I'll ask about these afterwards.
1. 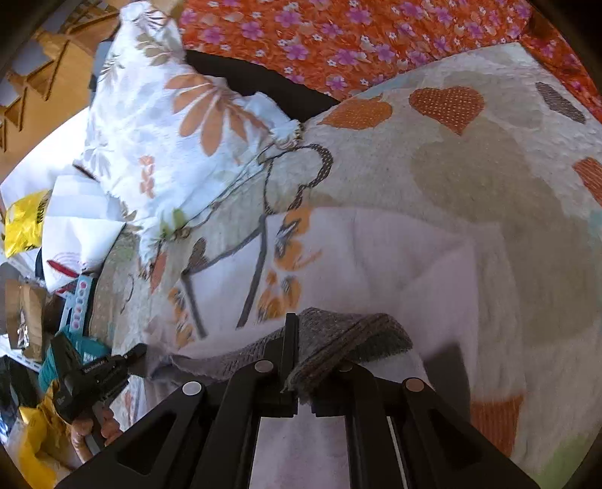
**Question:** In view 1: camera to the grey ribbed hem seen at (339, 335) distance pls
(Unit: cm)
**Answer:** 9.4 centimeters

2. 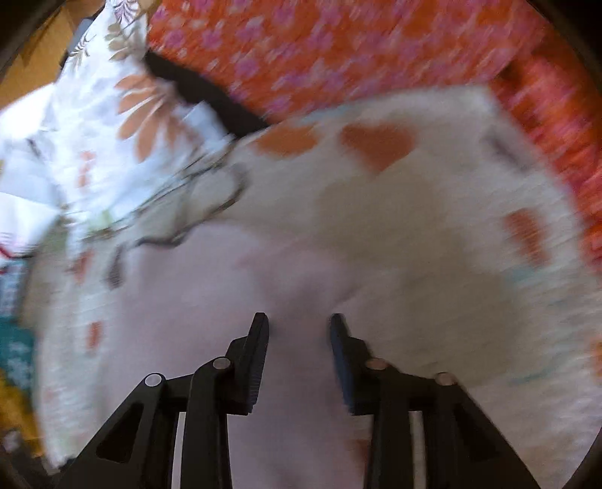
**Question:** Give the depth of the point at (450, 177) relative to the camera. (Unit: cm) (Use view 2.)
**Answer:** 17.8 centimeters

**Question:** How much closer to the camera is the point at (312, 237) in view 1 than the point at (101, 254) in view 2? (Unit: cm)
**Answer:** 10.5 centimeters

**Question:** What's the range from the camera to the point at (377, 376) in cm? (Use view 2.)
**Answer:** 7.0 centimeters

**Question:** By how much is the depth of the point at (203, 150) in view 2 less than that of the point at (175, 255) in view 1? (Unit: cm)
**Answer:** 9.1 centimeters

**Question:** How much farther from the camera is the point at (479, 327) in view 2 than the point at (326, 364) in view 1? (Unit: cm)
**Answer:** 4.5 centimeters

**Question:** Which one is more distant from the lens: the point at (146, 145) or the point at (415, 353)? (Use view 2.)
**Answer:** the point at (146, 145)

